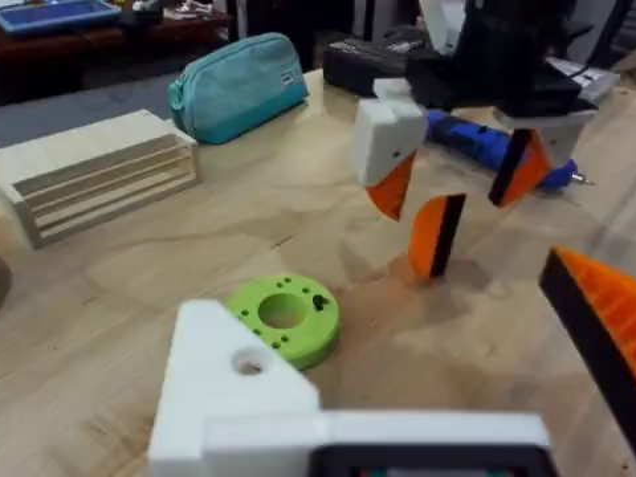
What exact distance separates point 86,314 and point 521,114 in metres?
0.353

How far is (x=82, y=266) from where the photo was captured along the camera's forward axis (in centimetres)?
43.0

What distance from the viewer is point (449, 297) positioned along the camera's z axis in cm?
41.5

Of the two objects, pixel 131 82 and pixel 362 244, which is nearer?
pixel 362 244

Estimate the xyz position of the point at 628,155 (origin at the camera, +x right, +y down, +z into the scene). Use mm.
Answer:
(414, -110, 642)

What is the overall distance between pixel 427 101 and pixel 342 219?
212 millimetres

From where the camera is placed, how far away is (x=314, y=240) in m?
0.471

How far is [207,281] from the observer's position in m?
0.420

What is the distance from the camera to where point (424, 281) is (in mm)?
430

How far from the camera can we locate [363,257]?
45.4 cm

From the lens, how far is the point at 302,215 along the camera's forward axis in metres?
0.506

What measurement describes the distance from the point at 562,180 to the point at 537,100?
27.1 centimetres

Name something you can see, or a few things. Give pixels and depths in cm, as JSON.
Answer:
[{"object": "orange wedge", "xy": [622, 330], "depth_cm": 13.2}, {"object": "teal pouch", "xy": [236, 81], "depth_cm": 63.0}]

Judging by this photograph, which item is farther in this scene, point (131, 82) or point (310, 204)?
point (131, 82)

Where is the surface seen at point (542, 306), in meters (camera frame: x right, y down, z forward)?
(0.192, 0.058, 0.411)

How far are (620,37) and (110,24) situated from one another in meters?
1.576

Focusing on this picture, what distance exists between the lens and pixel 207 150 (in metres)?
0.611

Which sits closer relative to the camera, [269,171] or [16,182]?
[16,182]
